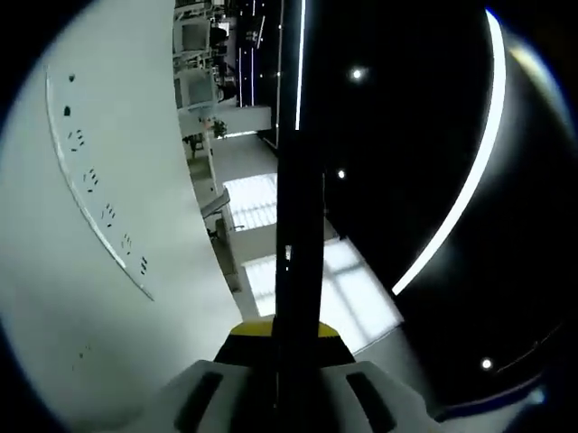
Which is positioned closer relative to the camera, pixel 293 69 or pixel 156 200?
pixel 156 200

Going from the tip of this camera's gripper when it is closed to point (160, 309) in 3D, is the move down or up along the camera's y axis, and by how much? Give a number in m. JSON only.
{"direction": "down", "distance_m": 0.061}

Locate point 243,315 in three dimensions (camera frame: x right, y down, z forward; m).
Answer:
(-0.543, 1.072, 2.155)

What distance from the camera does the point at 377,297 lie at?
234.3 centimetres

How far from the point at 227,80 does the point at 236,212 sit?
4.73m

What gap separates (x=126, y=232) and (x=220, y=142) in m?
7.60

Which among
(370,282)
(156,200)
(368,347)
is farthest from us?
(370,282)

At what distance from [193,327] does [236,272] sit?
208.2 cm

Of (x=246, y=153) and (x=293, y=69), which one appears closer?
(x=293, y=69)

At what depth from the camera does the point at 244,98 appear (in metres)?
5.27

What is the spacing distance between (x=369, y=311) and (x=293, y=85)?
5.04 metres

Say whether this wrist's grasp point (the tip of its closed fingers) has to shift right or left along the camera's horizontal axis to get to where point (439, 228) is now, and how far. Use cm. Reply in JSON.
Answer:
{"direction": "right", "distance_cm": 137.1}

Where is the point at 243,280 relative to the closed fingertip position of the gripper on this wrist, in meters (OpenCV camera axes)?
(-0.602, 0.659, 2.402)

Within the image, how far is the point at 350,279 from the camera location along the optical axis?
8.398 ft

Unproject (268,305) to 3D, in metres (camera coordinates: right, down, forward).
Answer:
(-0.235, 0.969, 2.276)

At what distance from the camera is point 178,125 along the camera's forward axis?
20.18 inches

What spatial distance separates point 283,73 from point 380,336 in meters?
5.89

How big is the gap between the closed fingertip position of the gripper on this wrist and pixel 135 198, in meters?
0.24

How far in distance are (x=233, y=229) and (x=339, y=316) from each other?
2190mm

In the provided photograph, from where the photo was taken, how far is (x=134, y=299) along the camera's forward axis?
5.78 inches

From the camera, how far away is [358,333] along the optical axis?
6.509 ft

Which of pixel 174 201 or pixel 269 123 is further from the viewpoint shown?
pixel 269 123

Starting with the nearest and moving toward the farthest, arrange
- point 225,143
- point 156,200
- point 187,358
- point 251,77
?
1. point 187,358
2. point 156,200
3. point 251,77
4. point 225,143

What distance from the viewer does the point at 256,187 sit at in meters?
4.28

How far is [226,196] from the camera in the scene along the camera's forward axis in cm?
124.0

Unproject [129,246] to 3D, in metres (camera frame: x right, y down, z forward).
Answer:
(-0.185, 0.021, 0.167)

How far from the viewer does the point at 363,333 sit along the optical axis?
198.1 centimetres
